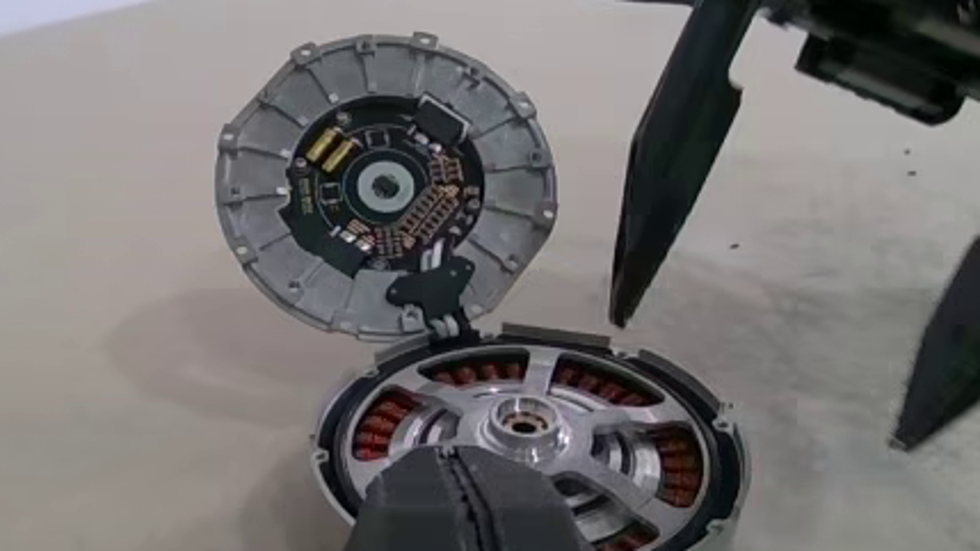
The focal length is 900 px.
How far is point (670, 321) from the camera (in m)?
0.277
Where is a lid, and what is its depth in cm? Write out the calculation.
Location: (387, 179)
Edge pixels: (260, 94), (510, 282)
Apparent size = √((510 - 260)² + (282 - 94)²) = 313 px
Physical size ≈ 7.7 cm
Depth = focal length × physical size / apparent size = 900 × 7.7 / 313 = 22.1 cm
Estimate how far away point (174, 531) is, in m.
0.210
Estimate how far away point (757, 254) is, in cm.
31.1
